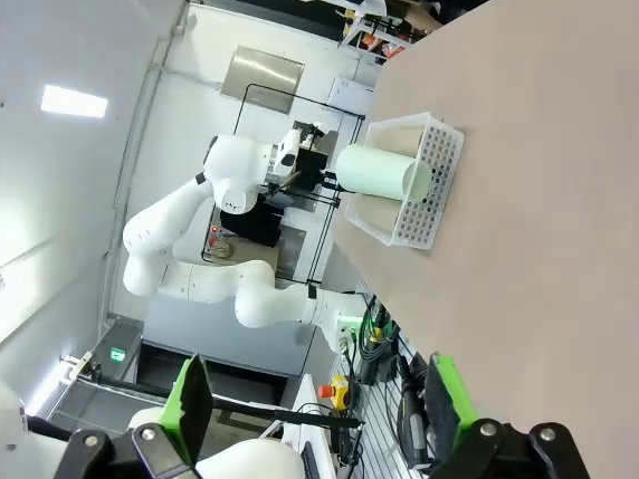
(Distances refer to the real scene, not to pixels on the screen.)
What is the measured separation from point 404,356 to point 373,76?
3.88 m

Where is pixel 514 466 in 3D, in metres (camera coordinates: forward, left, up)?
(0.087, -0.052, -0.060)

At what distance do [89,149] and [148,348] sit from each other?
8.481ft

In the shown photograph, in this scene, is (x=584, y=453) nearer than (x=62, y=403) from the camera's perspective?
Yes

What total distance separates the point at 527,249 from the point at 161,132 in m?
4.28

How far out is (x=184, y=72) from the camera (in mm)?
3936

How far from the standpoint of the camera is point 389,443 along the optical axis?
2.737ft

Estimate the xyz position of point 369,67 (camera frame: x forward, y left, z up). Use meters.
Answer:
(4.134, -0.547, 1.876)

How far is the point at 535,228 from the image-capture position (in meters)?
0.40

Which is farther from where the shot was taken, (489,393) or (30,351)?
(30,351)

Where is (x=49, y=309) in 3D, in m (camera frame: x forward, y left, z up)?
(2.930, 2.333, -0.604)

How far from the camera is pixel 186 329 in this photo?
13.423 ft

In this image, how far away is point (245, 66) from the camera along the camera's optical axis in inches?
157.40

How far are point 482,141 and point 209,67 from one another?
406.3 centimetres

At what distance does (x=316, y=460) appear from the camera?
1.07 meters

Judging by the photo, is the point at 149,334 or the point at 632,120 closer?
the point at 632,120

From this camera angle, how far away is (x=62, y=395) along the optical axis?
2.94 meters

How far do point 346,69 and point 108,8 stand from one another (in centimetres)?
251.9

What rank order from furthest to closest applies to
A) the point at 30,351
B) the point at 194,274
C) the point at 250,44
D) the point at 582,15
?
the point at 250,44
the point at 30,351
the point at 194,274
the point at 582,15

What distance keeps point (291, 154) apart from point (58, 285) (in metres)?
3.21

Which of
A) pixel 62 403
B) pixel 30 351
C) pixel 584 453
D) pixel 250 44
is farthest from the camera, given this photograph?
pixel 250 44

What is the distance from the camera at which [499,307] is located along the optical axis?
422mm

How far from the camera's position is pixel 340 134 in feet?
13.93
